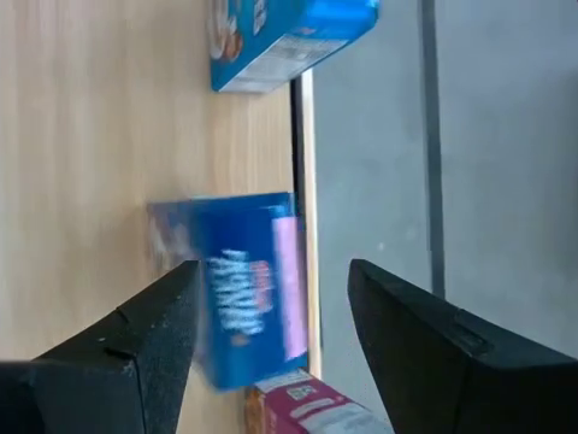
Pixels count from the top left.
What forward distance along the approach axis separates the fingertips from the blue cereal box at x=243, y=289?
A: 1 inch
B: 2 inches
A
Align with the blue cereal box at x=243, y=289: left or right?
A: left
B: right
A
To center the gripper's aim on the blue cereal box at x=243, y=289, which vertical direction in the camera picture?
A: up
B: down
B
